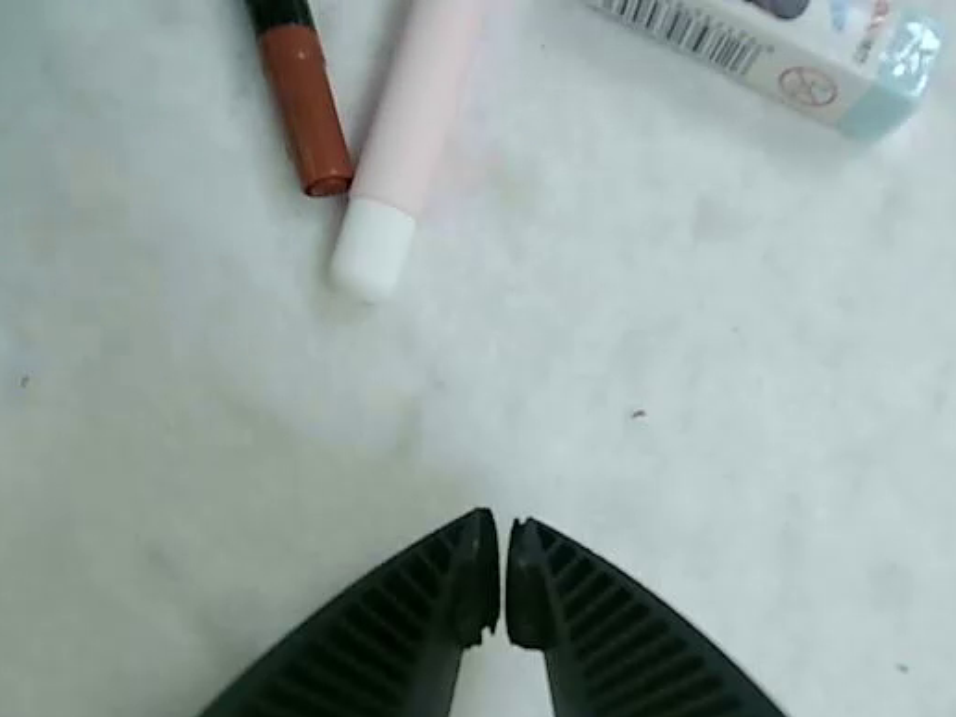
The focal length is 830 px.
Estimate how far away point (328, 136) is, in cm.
16.3
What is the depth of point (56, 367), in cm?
15.7
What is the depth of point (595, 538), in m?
0.175
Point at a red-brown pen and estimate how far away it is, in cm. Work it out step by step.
Position in the image: (301, 93)
Edges: (274, 102), (329, 88)
Span in the image = √((329 − 274)² + (102 − 88)²) = 57 px
Real span ≈ 1.2 cm
Depth = focal length × real span / span in the image = 830 × 1.2 / 57 = 17.5 cm
